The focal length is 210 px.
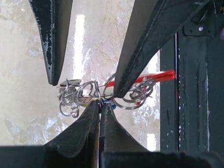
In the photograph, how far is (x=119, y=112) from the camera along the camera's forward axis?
0.46m

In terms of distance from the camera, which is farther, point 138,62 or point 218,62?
point 218,62

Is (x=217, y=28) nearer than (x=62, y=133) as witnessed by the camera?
No

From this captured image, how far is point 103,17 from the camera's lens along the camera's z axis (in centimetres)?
45.8

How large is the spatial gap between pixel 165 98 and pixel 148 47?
0.39 m

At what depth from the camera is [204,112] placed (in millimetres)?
452

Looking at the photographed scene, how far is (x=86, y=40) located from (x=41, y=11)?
15.07 inches

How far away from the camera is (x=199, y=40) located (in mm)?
455

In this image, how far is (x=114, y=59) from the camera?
1.500ft

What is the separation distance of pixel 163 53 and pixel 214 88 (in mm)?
135

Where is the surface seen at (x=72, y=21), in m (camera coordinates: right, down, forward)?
(-0.089, -0.142, 0.456)

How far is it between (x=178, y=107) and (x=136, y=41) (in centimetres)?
39.6

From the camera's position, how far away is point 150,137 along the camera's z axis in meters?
0.46

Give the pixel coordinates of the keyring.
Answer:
(81, 95)

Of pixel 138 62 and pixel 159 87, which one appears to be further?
pixel 159 87

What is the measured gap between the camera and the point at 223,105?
451 millimetres

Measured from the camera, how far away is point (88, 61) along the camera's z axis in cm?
45.5

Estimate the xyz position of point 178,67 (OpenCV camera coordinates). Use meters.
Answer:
(0.150, -0.037, 0.459)
